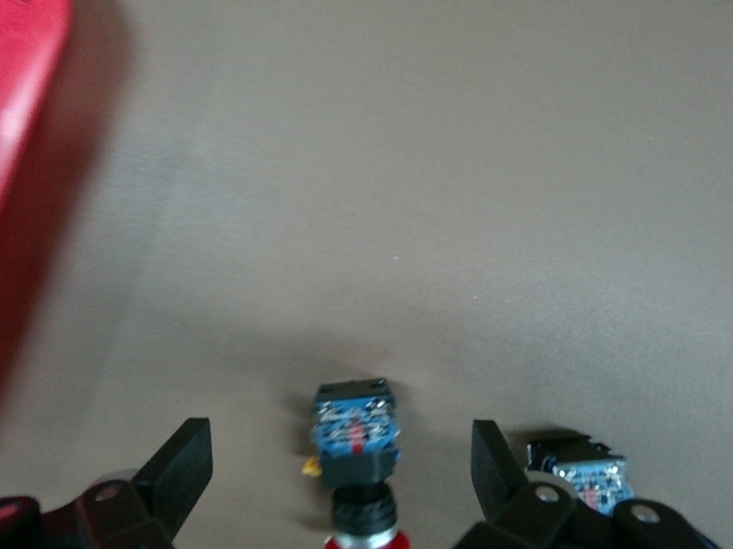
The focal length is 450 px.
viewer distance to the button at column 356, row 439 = 7.3 in
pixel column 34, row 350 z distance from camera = 8.0 in
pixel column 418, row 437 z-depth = 8.4 in
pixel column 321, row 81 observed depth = 8.0 in
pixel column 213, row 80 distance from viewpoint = 7.9 in
